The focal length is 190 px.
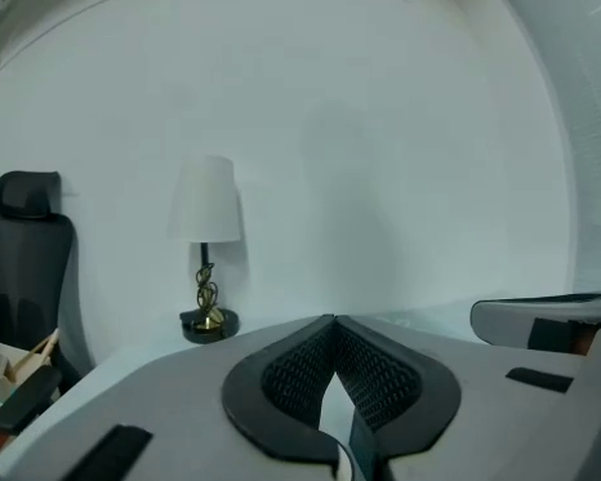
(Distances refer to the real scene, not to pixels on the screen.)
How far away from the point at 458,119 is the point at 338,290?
0.75 metres

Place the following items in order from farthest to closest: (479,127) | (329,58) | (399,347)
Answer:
(479,127)
(329,58)
(399,347)

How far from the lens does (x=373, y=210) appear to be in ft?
1.65

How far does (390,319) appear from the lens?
0.49m

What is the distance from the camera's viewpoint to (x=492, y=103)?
1.641 feet

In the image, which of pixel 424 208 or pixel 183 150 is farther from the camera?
pixel 424 208

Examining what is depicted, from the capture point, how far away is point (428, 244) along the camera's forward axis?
521mm

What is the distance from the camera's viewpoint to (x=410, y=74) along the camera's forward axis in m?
0.47

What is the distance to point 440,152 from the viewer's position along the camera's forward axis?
0.50 m

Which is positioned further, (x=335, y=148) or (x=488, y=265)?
(x=488, y=265)

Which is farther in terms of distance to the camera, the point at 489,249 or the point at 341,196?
the point at 489,249

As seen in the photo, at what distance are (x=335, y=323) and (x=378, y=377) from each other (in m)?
0.04

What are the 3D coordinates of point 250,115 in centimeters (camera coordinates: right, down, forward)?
(-14.2, -33.1, 46.2)

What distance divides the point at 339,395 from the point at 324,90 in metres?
0.70

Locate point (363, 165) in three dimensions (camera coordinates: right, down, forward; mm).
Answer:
(169, -206, 490)

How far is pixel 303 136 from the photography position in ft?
1.56

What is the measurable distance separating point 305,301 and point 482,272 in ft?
2.19

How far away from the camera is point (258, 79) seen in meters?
0.45

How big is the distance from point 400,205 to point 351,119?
0.29 meters

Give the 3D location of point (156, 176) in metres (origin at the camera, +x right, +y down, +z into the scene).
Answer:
(-0.391, -0.162, 0.457)

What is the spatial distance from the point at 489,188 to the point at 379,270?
569mm

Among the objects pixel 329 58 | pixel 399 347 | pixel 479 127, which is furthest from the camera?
pixel 479 127

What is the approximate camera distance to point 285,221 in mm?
490
